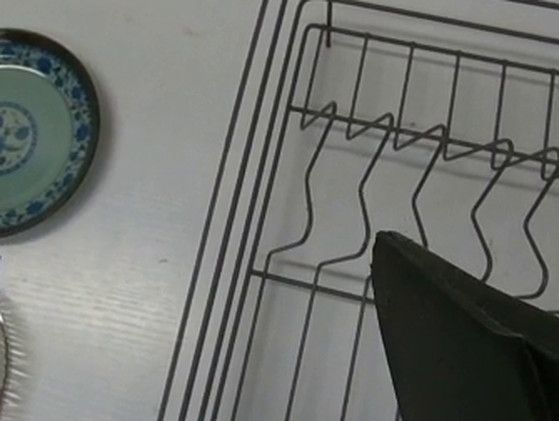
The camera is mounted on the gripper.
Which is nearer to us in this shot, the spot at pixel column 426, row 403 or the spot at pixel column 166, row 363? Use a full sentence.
Of the spot at pixel column 426, row 403 and the spot at pixel column 166, row 363, the lower depth value goes to the spot at pixel column 426, row 403.
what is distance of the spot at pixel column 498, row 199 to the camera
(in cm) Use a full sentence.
The range from the camera to the spot at pixel column 498, row 199 is 43.5 centimetres.
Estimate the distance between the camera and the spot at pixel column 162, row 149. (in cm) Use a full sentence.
The estimated depth of the spot at pixel column 162, row 149 from the camera is 43.8 centimetres.
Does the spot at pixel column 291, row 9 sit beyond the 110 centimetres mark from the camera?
no
